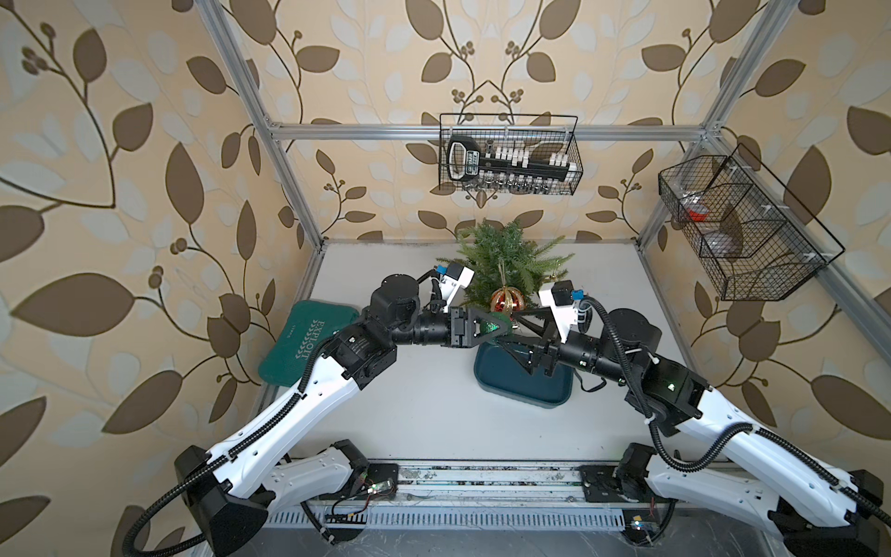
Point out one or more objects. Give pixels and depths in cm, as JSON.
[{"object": "black socket set holder", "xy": [510, 168], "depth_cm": 85.1}, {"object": "red item in basket", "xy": [695, 217], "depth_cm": 83.7}, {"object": "green plastic tool case", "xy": [308, 324], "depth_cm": 96.4}, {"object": "aluminium base rail", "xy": [455, 482], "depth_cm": 76.4}]
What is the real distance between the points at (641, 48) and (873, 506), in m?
0.886
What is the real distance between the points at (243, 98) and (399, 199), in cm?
47.9
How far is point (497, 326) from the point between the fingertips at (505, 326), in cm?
3.8
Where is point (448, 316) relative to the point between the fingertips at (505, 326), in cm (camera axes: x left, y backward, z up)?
10.1, 4.0, 2.2
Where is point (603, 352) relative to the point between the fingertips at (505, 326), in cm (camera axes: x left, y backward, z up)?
-12.7, 11.3, -2.2
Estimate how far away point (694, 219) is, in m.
0.842
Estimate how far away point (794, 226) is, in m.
0.677
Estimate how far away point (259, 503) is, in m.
0.444
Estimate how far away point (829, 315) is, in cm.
63.9
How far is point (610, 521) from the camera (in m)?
0.714
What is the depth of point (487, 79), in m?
0.852
